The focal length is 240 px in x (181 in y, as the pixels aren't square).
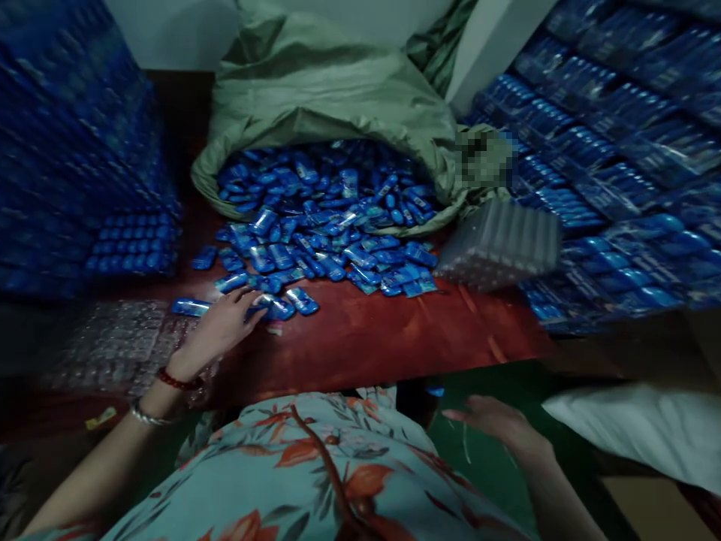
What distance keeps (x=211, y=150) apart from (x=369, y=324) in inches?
20.05

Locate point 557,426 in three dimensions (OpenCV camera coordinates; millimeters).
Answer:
(805, 863, 1136)

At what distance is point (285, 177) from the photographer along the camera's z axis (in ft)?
1.406

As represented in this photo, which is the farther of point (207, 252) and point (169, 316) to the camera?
point (207, 252)

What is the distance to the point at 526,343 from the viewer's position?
1.644ft

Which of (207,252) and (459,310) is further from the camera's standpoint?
(459,310)

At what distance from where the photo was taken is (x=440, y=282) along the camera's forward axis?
52.0cm

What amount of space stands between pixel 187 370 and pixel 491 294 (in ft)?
1.830

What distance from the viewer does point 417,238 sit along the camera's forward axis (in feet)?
1.791

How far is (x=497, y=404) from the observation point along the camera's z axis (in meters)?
0.387

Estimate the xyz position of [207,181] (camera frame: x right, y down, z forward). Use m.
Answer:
(-0.297, -0.230, 0.416)

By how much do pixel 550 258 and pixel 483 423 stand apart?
33.3 cm

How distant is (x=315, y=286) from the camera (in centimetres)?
47.0

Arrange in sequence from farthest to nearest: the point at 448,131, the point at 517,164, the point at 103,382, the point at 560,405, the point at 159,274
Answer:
the point at 560,405
the point at 517,164
the point at 448,131
the point at 159,274
the point at 103,382

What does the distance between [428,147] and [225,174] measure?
14.81 inches

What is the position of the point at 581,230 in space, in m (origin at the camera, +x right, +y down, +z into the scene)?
(0.371, -0.091, 0.471)

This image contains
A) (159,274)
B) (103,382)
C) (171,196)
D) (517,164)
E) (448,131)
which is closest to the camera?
(103,382)

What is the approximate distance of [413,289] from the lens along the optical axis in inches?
19.39

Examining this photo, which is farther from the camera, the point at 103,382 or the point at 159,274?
the point at 159,274

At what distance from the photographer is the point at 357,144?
48.8cm

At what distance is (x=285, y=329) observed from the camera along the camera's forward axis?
0.411 metres

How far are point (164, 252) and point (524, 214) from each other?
0.636 m

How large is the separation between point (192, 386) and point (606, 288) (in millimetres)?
635
